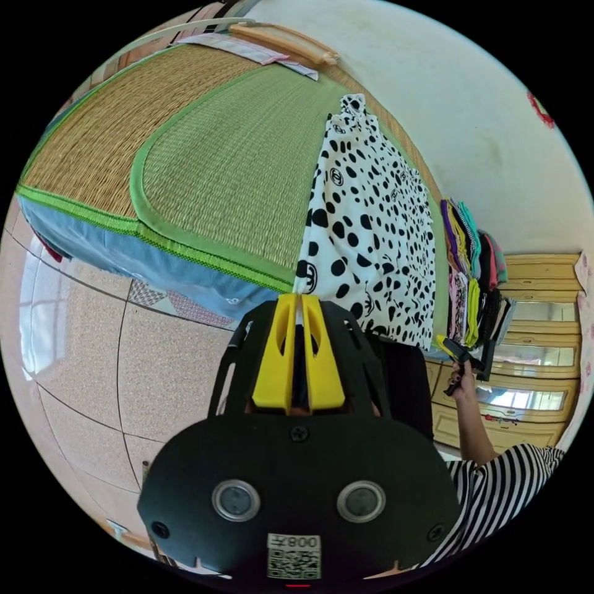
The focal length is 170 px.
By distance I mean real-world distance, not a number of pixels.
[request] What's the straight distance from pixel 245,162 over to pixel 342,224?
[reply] 177 mm
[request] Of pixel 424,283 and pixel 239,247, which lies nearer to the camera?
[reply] Pixel 239,247
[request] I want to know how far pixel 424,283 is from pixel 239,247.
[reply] 551 mm
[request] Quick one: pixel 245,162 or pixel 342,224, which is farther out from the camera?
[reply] Pixel 342,224
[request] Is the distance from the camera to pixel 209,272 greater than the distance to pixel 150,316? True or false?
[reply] False
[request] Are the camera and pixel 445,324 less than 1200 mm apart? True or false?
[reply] True
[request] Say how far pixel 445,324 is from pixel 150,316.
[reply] 1405 mm
